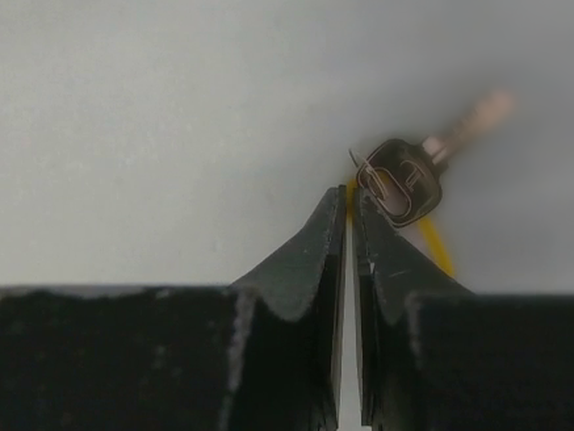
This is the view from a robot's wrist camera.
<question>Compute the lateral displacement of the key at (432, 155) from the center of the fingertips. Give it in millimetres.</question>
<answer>right by 25 mm</answer>
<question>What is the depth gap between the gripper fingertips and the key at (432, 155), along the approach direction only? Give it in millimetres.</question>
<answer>11 mm</answer>
